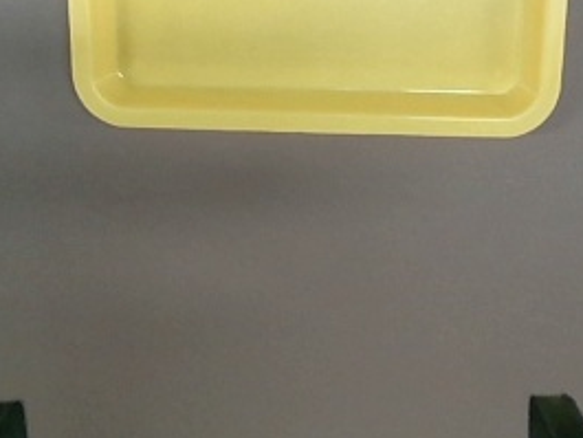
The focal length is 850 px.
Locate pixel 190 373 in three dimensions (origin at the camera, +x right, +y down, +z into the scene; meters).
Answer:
(-0.077, 0.116, 0.684)

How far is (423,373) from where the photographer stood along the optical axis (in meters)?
0.66

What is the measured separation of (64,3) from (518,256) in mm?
373

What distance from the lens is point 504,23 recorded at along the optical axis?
56.9 cm

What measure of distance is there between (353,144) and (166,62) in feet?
0.48

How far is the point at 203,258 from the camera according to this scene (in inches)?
25.59

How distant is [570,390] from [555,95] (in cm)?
23.6

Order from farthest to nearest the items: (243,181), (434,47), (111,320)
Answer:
(111,320), (243,181), (434,47)

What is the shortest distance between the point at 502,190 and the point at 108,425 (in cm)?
36.0

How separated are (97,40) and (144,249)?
162 mm

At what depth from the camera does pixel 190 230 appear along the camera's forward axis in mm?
643

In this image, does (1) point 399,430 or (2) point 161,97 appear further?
(1) point 399,430

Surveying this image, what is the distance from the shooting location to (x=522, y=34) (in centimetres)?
56.7

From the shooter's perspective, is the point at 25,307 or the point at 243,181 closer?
the point at 243,181

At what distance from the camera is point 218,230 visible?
0.64m

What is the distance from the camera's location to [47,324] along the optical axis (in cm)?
68.3

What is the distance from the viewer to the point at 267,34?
589 mm

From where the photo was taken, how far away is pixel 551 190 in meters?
0.60

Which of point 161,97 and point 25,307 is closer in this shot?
point 161,97

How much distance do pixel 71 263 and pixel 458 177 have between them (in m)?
0.30

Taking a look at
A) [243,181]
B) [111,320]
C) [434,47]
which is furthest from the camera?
[111,320]

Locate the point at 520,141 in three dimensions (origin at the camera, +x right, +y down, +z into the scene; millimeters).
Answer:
(162, -55, 594)

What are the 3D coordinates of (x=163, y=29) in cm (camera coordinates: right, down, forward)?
(-9.0, -13.4, 59.6)
